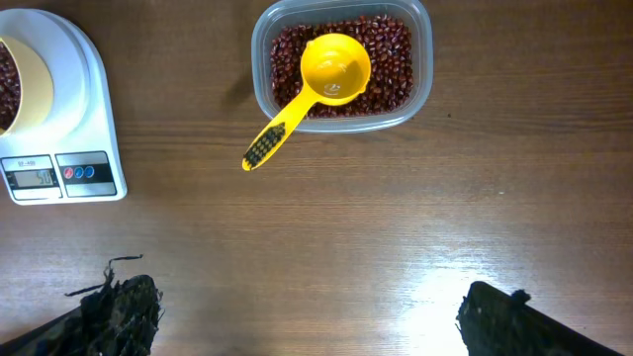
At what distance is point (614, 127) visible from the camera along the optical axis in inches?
13.38

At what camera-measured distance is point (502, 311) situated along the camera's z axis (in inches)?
3.05

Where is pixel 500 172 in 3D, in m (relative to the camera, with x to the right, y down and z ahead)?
(0.210, -0.005, 0.358)

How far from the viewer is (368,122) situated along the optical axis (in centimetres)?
29.1

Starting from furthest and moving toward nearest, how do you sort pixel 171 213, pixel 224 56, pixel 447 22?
pixel 171 213, pixel 224 56, pixel 447 22

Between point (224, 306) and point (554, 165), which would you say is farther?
point (224, 306)

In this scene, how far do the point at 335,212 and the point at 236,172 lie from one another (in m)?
0.128

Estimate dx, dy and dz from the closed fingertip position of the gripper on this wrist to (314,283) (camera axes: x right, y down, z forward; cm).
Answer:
(0.1, 9.7, 30.4)

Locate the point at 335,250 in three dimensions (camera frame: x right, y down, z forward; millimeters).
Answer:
(27, 89, 390)

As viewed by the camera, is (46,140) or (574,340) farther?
(46,140)

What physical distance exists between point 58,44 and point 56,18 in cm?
3.4

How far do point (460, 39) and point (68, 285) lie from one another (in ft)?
1.911

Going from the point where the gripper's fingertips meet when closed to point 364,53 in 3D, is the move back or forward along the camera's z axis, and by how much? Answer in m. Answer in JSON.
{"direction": "forward", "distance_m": 0.206}

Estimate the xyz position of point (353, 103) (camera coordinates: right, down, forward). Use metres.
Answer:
(0.040, -0.075, 0.324)

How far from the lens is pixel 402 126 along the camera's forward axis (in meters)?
0.360

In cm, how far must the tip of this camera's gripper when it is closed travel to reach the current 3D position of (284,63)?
26.6

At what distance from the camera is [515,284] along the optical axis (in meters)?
0.375

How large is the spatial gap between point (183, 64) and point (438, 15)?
0.955ft

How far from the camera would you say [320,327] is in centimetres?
40.8

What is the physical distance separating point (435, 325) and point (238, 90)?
1.215 feet

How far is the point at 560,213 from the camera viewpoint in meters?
0.358

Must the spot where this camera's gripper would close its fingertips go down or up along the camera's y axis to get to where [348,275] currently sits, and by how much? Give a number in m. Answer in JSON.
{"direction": "down", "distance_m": 0.085}

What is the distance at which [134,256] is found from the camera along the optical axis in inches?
16.49

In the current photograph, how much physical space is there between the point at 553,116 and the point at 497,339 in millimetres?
356

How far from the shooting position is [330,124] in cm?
29.6

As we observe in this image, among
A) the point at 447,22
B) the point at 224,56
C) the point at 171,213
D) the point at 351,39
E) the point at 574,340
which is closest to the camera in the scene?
the point at 574,340

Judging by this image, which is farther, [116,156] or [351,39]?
[116,156]
